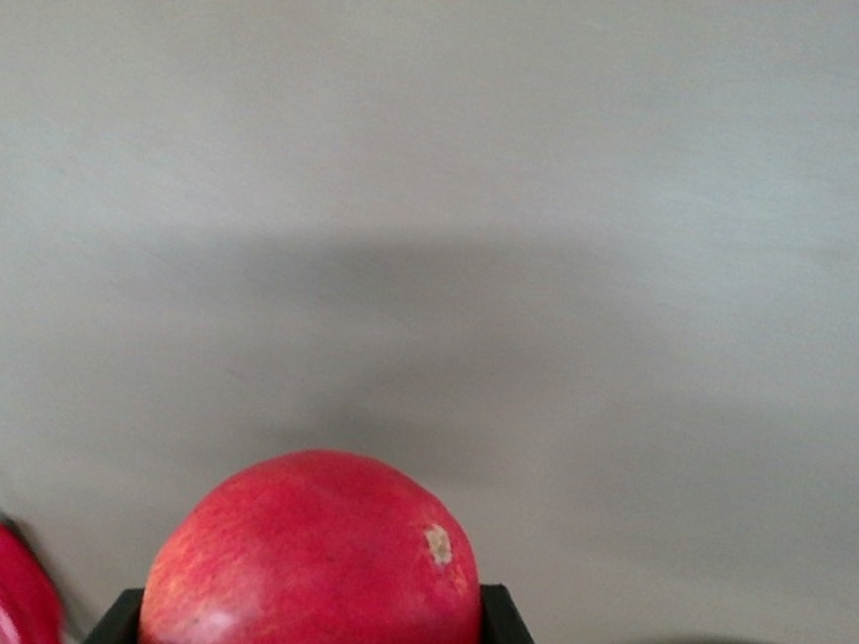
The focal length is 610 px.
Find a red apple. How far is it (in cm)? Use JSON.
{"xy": [309, 625], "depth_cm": 11.5}
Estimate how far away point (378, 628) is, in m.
0.117
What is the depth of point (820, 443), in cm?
24.2
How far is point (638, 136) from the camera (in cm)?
24.0
